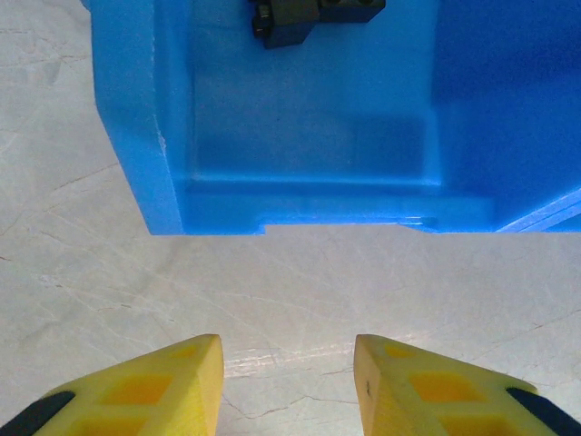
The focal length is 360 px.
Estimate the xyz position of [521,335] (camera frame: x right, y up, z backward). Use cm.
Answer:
(16.0, -7.9, -23.8)

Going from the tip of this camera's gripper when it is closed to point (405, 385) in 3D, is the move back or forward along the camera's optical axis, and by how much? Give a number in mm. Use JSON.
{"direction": "back", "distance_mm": 28}

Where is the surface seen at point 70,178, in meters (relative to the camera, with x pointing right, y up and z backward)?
(-0.100, 0.019, -0.165)

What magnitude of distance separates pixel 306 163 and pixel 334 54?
0.057 m

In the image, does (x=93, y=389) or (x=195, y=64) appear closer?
(x=93, y=389)

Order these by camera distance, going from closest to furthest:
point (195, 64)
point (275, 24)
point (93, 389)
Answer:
point (93, 389)
point (275, 24)
point (195, 64)

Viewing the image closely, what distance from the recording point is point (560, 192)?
0.399 ft

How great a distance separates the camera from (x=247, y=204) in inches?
5.08

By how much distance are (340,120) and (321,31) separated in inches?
1.76

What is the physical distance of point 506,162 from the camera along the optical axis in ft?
0.474

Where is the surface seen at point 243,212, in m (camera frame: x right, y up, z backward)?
(-0.015, 0.003, -0.129)

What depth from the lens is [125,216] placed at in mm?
173

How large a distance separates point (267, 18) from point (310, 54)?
0.122ft

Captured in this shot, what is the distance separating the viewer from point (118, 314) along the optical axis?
7.05 inches

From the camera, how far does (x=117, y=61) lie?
0.064 meters

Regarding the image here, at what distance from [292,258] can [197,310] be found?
0.057 meters

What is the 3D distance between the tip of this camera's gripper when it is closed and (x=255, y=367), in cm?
11.9

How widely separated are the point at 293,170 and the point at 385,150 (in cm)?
5.2

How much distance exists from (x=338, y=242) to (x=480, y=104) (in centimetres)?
9.6

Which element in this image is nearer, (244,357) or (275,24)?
(275,24)

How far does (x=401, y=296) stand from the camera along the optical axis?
21.3 centimetres

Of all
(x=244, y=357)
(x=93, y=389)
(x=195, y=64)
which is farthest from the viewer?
(x=244, y=357)

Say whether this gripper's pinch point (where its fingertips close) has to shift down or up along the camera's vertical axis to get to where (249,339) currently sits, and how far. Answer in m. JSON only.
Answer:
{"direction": "down", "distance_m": 0.031}

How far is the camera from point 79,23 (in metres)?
0.156

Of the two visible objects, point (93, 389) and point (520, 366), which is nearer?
point (93, 389)

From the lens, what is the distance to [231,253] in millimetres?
187

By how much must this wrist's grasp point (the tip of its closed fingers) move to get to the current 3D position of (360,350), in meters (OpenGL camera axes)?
(0.017, 0.004, 0.007)
